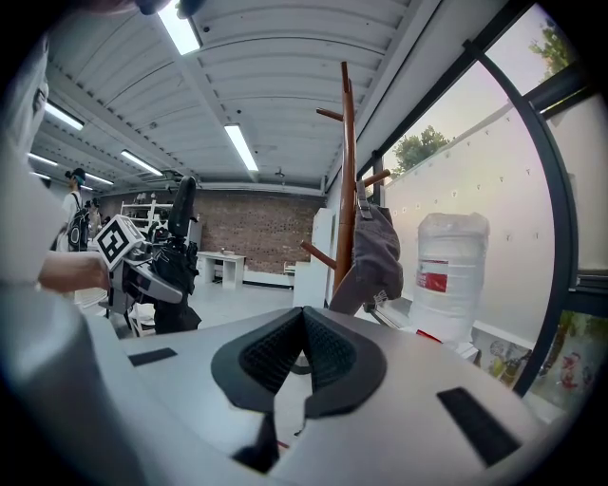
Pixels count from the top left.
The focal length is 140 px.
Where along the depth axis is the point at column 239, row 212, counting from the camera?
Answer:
about 372 cm
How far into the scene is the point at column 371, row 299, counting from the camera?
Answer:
about 24 cm
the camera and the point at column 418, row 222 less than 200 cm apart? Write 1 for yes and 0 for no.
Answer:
1
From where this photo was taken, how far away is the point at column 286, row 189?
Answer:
about 362 cm
